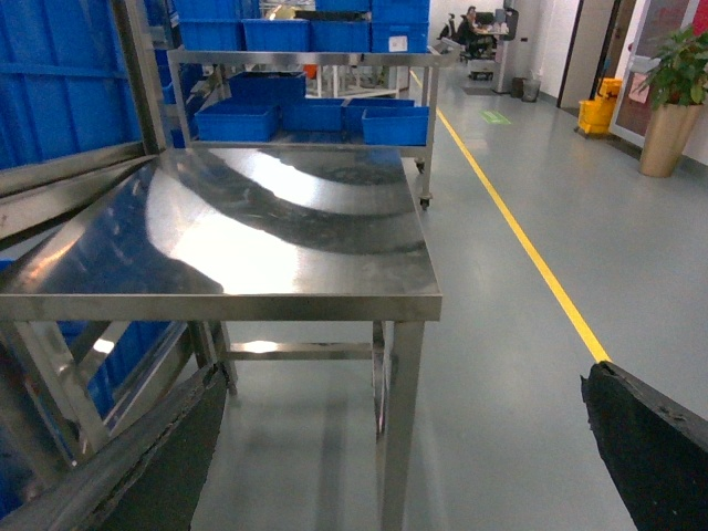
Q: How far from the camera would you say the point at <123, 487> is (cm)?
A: ~6.4 centimetres
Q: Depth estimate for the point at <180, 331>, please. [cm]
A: ~127.6 centimetres
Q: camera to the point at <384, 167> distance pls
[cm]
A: ~94.7 centimetres
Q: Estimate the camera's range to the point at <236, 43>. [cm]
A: ~242.6 centimetres
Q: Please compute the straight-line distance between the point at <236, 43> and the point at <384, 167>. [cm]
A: ~195.3 centimetres
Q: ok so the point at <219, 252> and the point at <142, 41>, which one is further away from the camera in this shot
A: The point at <142, 41>
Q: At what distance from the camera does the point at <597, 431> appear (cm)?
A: ~9.5 centimetres
